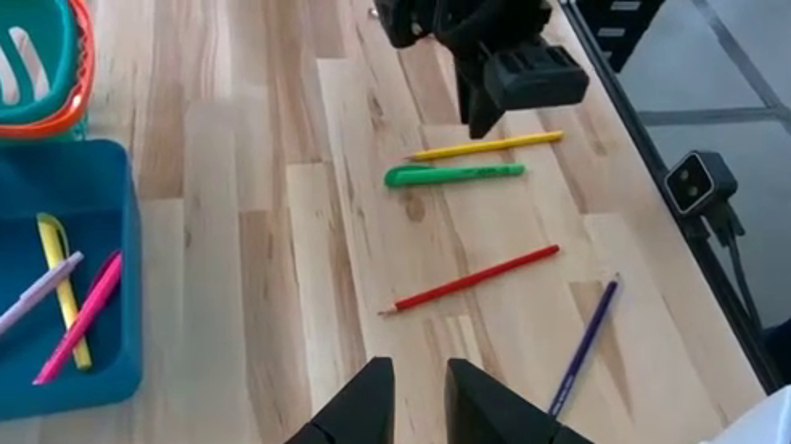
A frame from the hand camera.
<question>What's the camera depth reading for the pink marker at (89, 311)?</question>
<answer>Its depth is about 373 mm.</answer>
<question>What's the camera depth reading for the green marker at (405, 176)?</question>
<answer>Its depth is about 479 mm.</answer>
<question>What's the camera depth reading for the lilac pen at (45, 283)?</question>
<answer>Its depth is about 371 mm.</answer>
<question>What left-right shift would put the TCP in line with the pink marker at (89, 311)?</question>
<answer>Estimate: 220 mm left.</answer>
<question>Sideways move to line up with the lilac pen at (45, 283), please.</question>
<answer>Should be 250 mm left.</answer>
